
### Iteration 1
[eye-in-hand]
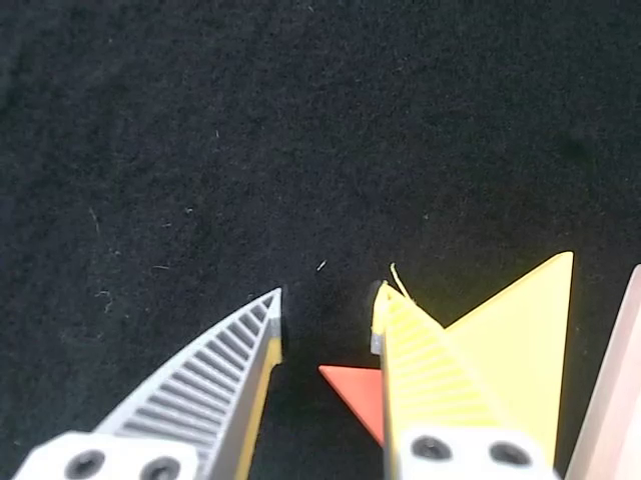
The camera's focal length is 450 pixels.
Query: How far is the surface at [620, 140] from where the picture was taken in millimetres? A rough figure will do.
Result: 173 mm.
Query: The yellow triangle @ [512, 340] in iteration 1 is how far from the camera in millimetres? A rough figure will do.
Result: 141 mm.

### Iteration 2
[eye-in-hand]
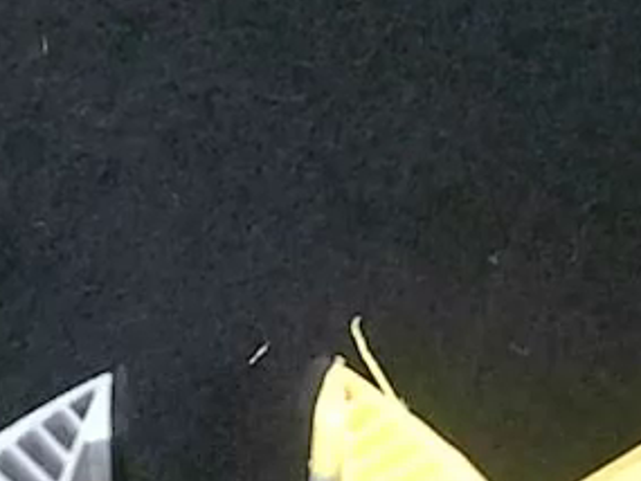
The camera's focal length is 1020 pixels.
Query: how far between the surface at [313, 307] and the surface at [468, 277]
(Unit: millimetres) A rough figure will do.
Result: 25 mm.
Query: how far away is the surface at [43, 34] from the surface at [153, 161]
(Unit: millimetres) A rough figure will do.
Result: 25 mm.

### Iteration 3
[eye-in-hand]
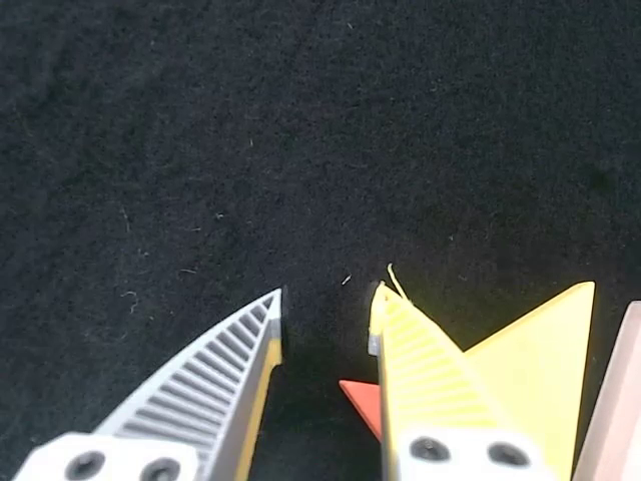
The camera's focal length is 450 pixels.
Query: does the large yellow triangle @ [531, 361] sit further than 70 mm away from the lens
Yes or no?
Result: Yes.
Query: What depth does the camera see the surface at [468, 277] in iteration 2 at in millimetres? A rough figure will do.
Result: 163 mm.

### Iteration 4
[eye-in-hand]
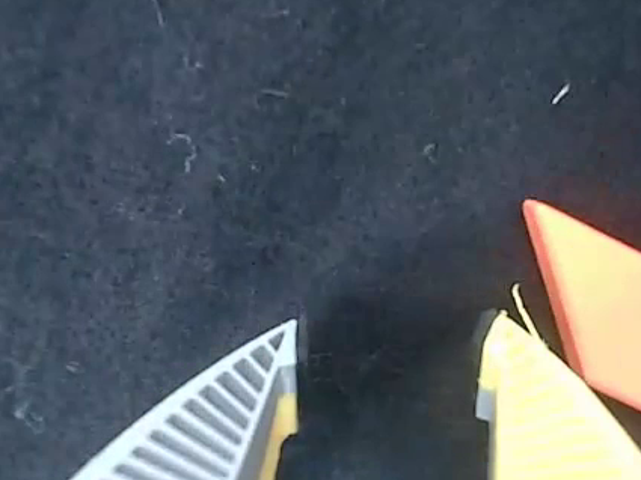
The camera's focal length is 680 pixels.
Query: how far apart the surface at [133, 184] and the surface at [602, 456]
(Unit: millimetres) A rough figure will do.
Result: 87 mm.
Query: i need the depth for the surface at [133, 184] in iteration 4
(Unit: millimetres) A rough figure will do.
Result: 123 mm.

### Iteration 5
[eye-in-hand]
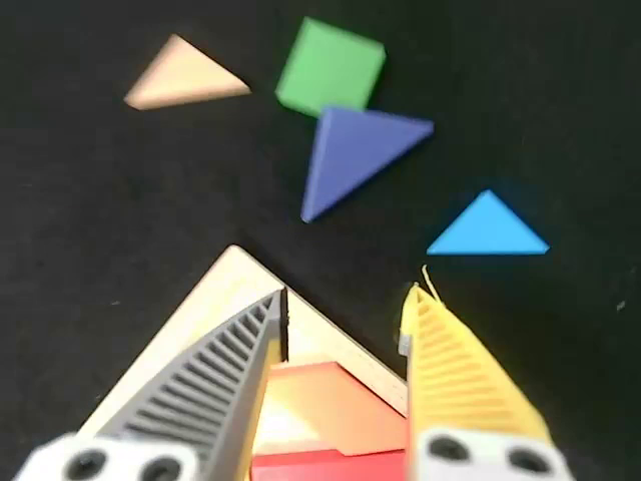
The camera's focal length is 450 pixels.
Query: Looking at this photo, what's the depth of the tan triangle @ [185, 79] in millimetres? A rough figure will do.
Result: 183 mm.
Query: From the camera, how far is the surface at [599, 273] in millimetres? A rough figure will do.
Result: 176 mm.
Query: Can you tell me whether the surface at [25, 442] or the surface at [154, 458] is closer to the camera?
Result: The surface at [154, 458].

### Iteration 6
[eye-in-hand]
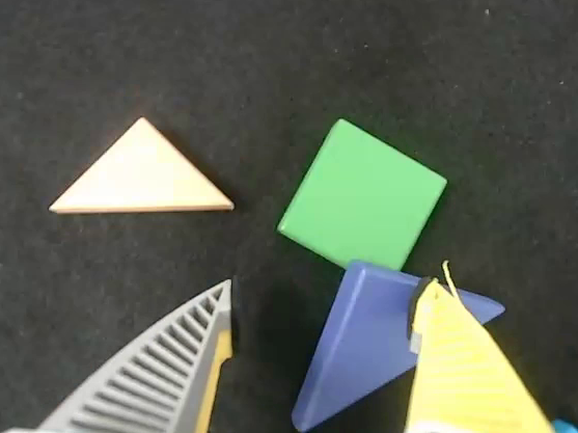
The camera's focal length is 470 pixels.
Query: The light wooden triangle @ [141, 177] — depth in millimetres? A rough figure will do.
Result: 126 mm.
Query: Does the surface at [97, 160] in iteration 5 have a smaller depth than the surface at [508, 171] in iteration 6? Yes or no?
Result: No.
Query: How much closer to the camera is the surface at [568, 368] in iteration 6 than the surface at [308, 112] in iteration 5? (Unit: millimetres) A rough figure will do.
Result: 50 mm.
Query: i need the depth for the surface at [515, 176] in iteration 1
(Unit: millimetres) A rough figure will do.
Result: 164 mm.
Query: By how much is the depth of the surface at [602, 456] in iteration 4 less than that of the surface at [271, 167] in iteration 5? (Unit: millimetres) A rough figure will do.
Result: 90 mm.
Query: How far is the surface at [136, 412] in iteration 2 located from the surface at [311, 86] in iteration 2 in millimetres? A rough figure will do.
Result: 57 mm.
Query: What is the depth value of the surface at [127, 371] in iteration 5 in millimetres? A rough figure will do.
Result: 179 mm.
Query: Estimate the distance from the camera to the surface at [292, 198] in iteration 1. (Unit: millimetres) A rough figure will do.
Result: 152 mm.
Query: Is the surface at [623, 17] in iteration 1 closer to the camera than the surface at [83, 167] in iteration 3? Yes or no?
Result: No.
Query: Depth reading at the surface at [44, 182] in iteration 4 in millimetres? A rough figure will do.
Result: 124 mm.
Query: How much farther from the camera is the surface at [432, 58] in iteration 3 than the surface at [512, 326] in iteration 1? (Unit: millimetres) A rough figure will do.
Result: 26 mm.
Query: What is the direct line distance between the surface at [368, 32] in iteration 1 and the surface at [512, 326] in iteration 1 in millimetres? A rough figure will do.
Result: 112 mm.
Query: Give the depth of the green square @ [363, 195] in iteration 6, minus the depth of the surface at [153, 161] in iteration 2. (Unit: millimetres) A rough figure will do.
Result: -25 mm.
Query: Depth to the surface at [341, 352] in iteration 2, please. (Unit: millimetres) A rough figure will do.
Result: 155 mm.
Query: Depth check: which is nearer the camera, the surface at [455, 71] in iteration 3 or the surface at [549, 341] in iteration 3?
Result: The surface at [549, 341] in iteration 3.
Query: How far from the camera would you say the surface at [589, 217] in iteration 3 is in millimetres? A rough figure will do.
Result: 168 mm.
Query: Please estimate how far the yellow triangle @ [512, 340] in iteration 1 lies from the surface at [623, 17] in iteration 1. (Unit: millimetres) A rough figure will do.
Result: 141 mm.
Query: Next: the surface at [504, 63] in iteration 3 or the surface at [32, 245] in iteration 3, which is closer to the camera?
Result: The surface at [32, 245] in iteration 3.
